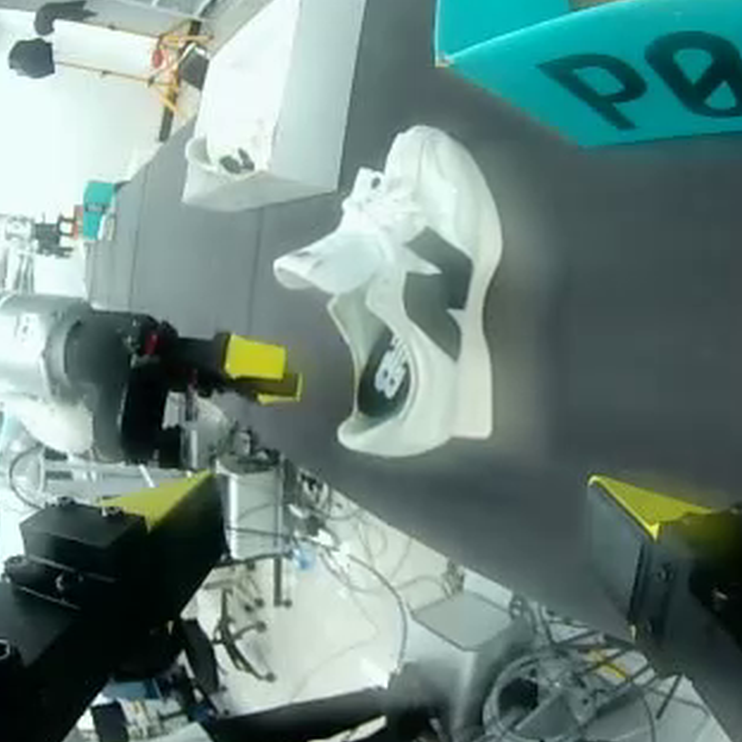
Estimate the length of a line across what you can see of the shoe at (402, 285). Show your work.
Actual size ≈ 24.1 cm
Endpoints: (359, 172), (461, 436)
Apparent size = √((461 - 359)² + (436 - 172)²) = 283 px
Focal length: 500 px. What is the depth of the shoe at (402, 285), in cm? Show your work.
Depth = focal length × actual size / apparent size = 500 × 24.1 / 283 = 42.6 cm
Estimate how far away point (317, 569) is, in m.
2.02
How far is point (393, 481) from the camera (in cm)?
50.5
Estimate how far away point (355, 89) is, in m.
0.61
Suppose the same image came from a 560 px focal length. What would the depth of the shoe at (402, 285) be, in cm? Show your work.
Depth = focal length × actual size / apparent size = 560 × 24.1 / 283 = 47.7 cm
